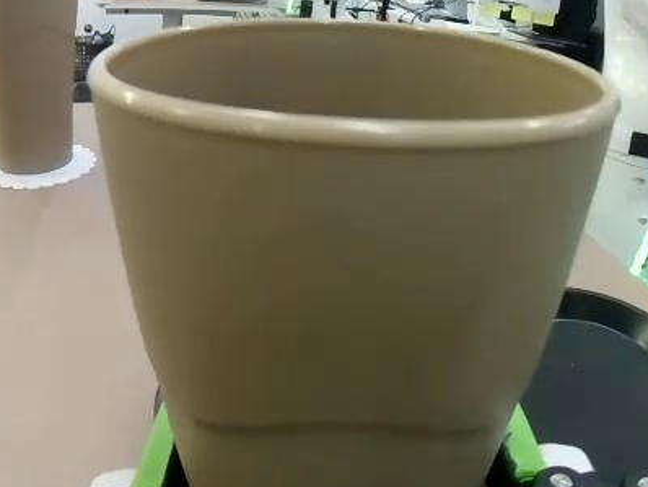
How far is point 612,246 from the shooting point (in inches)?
23.62

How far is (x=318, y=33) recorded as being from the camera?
0.112 metres

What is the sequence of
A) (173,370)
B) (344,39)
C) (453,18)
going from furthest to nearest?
(453,18)
(344,39)
(173,370)

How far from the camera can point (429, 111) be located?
11.3 centimetres

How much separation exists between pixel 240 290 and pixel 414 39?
2.71 inches

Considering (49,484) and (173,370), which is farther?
(49,484)

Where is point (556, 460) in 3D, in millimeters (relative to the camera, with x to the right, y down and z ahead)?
(45, 43, 104)

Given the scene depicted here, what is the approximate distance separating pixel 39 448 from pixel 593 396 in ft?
0.799

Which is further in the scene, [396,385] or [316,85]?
[316,85]

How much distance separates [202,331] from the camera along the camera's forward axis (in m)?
0.073

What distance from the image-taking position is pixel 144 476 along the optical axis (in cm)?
10.5

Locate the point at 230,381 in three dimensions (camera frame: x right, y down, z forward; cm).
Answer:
(-1.2, 1.8, 7.6)

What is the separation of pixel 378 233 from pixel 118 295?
26.7 cm

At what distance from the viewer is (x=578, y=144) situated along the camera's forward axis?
2.45 inches

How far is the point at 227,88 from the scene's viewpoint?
0.110 meters

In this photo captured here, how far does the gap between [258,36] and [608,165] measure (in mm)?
568

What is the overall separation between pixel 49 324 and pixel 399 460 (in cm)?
23.9

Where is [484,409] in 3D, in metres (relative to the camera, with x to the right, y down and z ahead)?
(0.024, 0.025, 0.083)

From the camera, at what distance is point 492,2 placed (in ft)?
6.678

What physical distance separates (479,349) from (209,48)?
0.072 meters

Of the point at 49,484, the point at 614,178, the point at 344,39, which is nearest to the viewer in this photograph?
the point at 344,39

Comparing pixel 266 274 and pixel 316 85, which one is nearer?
pixel 266 274

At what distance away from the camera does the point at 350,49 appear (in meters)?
0.114
